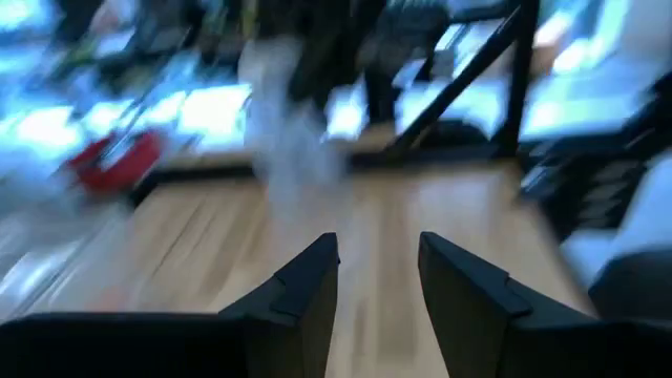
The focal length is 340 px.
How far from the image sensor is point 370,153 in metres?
0.667

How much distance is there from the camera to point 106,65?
6.860 feet

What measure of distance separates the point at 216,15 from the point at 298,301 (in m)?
0.243

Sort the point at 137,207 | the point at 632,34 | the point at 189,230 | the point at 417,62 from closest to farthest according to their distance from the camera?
the point at 417,62 < the point at 189,230 < the point at 137,207 < the point at 632,34

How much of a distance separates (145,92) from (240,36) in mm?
3230

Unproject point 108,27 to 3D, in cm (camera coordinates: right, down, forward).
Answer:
(-180.5, -128.8, 263.1)

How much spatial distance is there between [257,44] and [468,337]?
8.56 inches

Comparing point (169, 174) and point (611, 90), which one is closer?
point (169, 174)

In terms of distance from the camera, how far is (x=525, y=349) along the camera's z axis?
5.2 cm

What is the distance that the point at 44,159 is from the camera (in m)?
2.767

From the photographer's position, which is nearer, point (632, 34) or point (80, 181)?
point (80, 181)

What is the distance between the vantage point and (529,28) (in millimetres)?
469

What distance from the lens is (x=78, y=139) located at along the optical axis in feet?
9.563

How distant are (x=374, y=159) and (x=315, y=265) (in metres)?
0.582

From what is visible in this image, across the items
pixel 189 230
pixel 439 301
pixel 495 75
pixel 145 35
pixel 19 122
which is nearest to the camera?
pixel 439 301

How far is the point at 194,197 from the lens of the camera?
2.262 feet

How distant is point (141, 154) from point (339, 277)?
2350 mm

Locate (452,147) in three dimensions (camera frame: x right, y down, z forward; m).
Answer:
(0.217, -0.086, 0.652)

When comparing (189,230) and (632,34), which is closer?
(189,230)

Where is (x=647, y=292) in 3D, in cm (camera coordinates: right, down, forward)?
(51.7, 16.8, 56.4)

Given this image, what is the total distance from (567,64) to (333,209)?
9.693 ft

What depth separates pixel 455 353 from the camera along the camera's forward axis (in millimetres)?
79

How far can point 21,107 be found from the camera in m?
3.316
